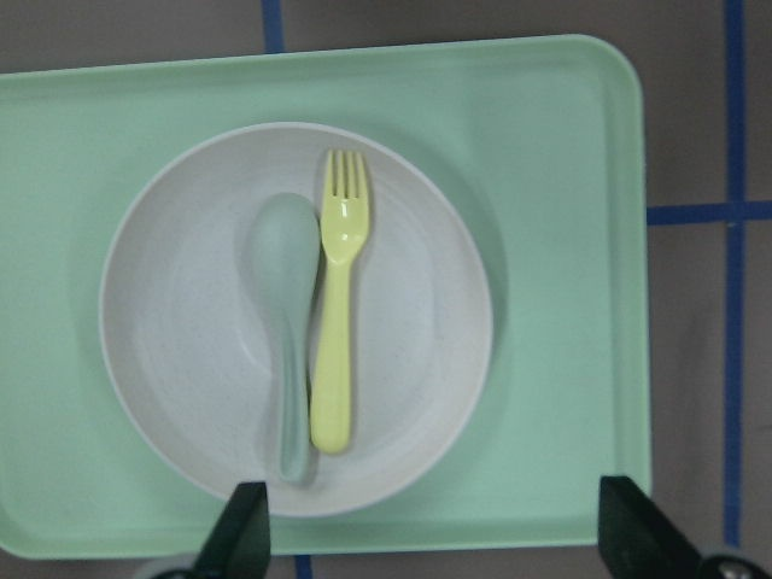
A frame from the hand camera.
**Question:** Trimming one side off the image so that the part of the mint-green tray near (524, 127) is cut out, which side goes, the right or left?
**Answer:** right

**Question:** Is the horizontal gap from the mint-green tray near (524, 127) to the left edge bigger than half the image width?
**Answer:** yes

